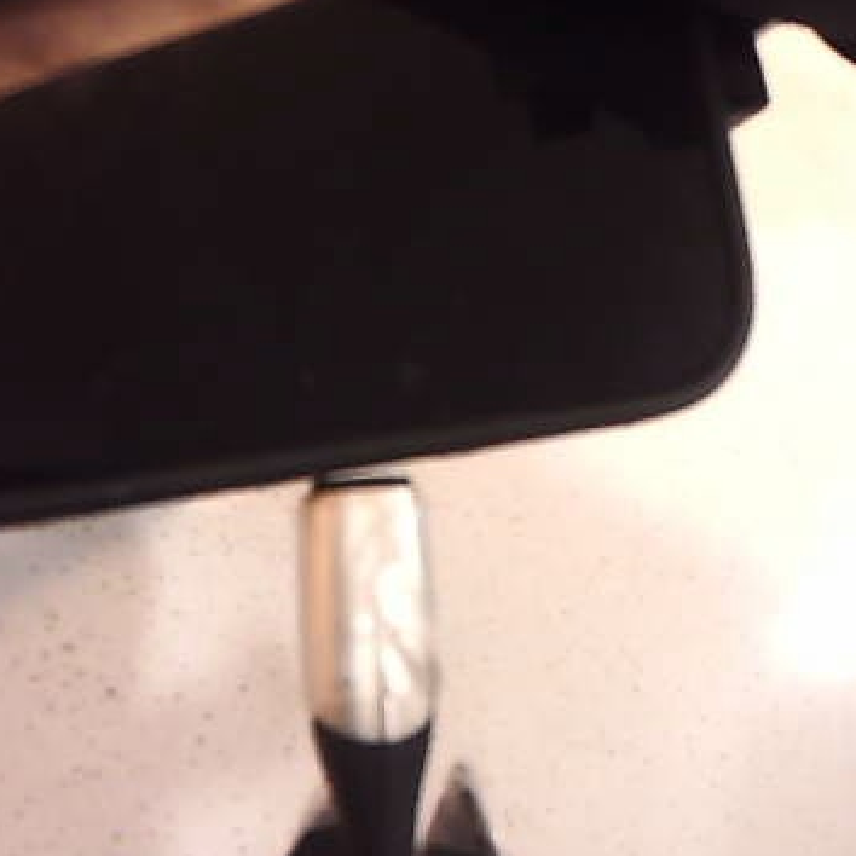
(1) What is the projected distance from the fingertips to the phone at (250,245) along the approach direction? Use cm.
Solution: 1.1
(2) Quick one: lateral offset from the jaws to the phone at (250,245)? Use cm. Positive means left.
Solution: +1.0
